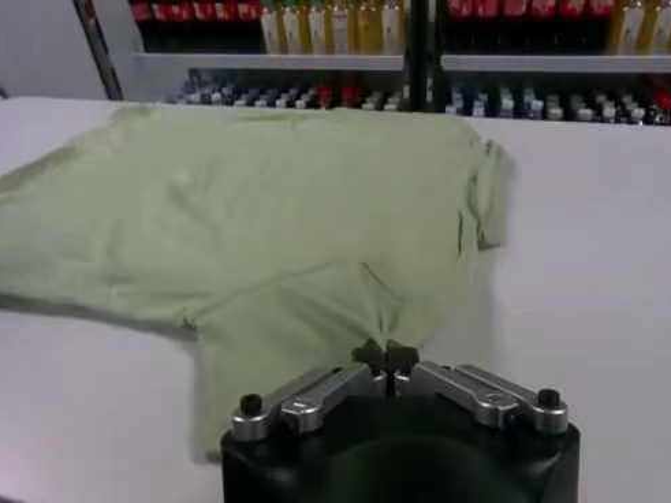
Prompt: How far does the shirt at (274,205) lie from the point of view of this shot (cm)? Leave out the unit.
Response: 47.4

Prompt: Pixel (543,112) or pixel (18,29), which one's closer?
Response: pixel (543,112)

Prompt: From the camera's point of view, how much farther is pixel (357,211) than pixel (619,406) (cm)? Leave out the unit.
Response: 20.1

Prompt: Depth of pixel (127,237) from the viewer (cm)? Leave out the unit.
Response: 44.5

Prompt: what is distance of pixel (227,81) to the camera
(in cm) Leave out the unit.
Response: 167.8

